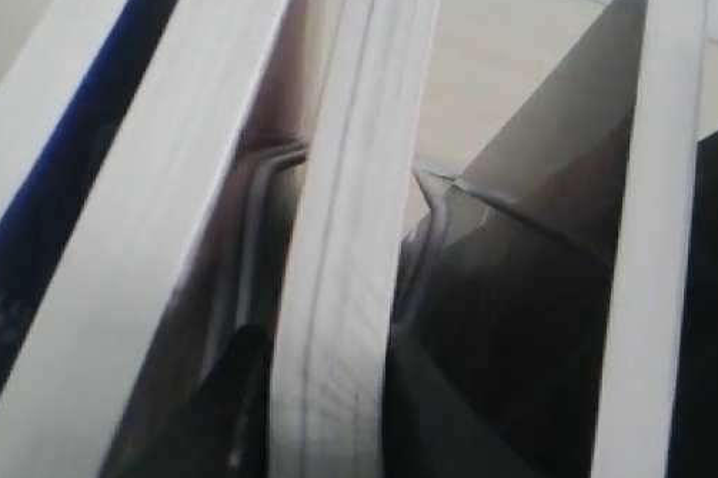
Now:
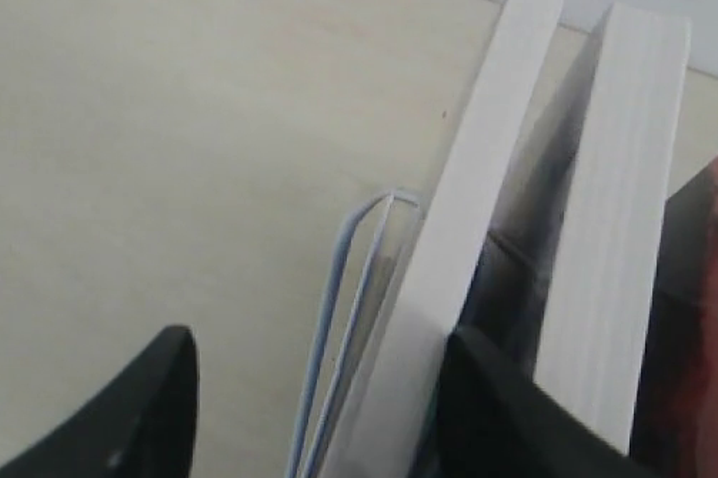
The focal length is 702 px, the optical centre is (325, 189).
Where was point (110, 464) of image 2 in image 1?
on the gripper
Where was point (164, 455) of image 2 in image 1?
on the gripper
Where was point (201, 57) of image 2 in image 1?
out of view
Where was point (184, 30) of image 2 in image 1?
out of view
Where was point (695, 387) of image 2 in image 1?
moved
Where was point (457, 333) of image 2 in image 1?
on the gripper
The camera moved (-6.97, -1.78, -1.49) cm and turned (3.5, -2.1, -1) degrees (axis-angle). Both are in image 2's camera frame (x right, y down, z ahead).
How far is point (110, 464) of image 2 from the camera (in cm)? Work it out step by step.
Same point in image 1: it moves with the camera, so can't triangulate
Depth: about 7.5 cm
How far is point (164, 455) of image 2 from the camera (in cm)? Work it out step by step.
Same point in image 1: it moves with the camera, so can't triangulate
Depth: about 9.6 cm
